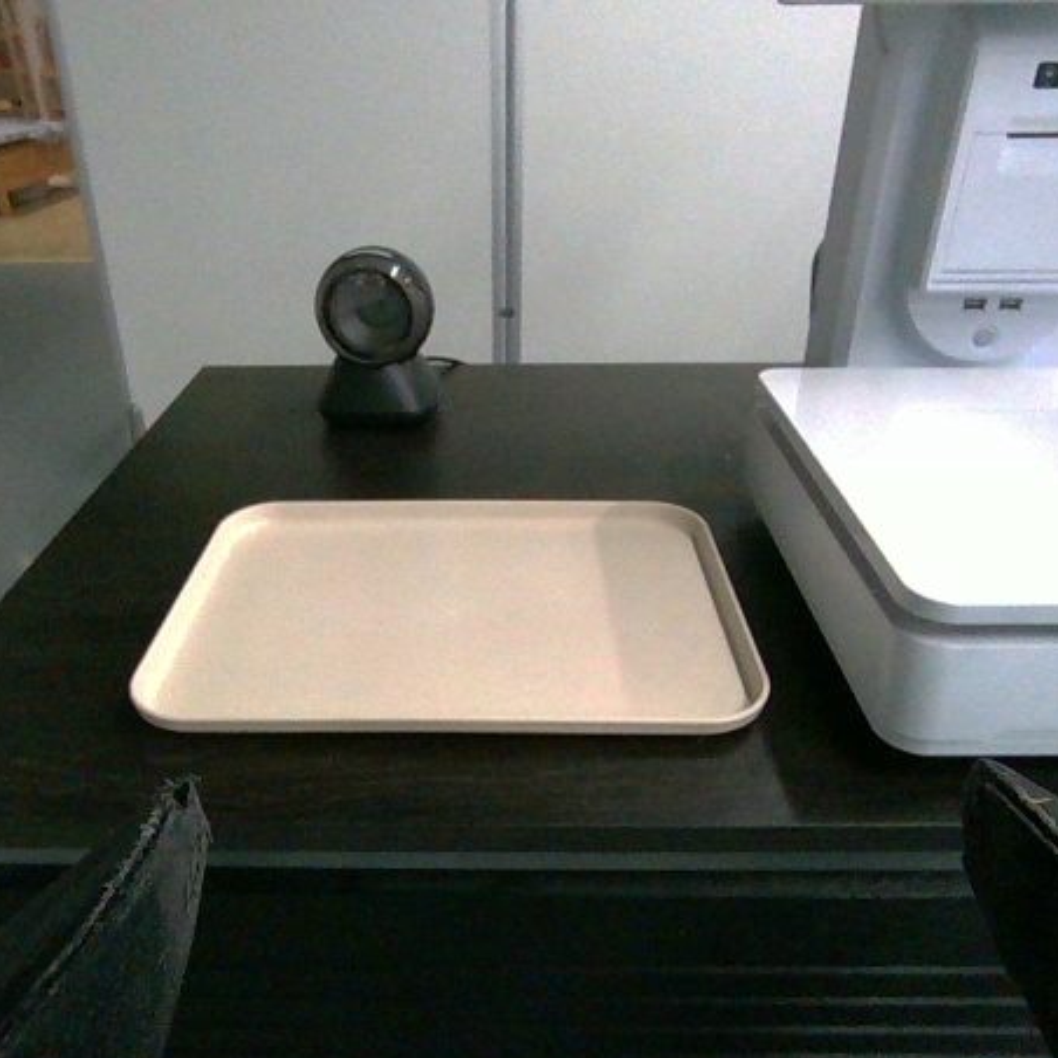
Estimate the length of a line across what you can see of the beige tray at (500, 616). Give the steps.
Real size ≈ 29.9 cm
Edges: (167, 616), (740, 616)
Apparent size = 740 - 167 = 573 px
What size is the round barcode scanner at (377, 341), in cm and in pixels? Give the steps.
Real size ≈ 13.5 cm
Edges: (375, 246), (380, 426)
Apparent size = √((380 - 375)² + (426 - 246)²) = 180 px
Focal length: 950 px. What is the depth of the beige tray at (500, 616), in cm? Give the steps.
Distance = focal length · real size / apparent size = 950 · 29.9 / 573 = 49.6 cm
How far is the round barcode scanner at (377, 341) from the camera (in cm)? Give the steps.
Distance = focal length · real size / apparent size = 950 · 13.5 / 180 = 71.2 cm
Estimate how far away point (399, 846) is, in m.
0.39
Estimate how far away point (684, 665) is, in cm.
46.8
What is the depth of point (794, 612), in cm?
50.9
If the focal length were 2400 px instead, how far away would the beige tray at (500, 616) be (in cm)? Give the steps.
Distance = focal length · real size / apparent size = 2400 · 29.9 / 573 = 125.2 cm
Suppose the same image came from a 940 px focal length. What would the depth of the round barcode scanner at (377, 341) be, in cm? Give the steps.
Distance = focal length · real size / apparent size = 940 · 13.5 / 180 = 70.5 cm
